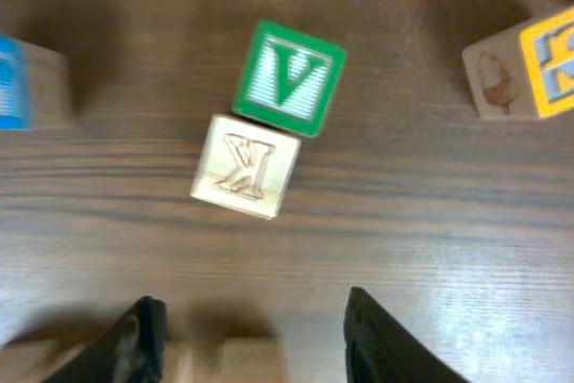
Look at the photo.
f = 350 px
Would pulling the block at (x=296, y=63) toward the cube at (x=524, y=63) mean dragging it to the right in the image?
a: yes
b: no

a

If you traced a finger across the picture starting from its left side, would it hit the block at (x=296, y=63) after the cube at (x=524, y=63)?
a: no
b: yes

a

